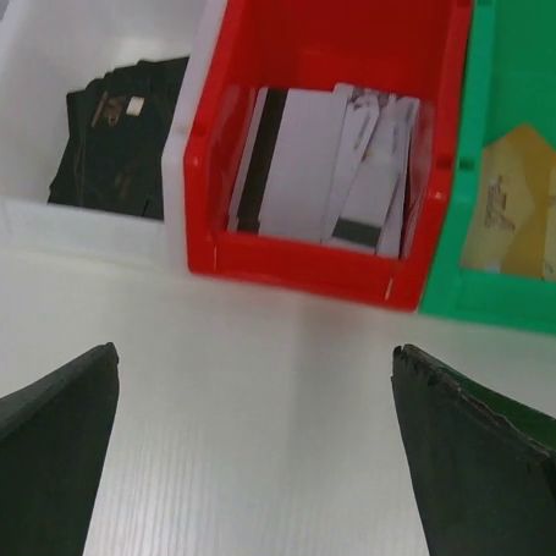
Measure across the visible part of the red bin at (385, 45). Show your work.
Real size ≈ 11.8 cm
Edge pixels: (194, 122), (453, 157)
Apparent size = √((453 - 194)² + (157 - 122)²) = 261 px
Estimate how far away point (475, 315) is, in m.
0.27
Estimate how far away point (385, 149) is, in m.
0.30
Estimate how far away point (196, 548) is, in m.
0.27
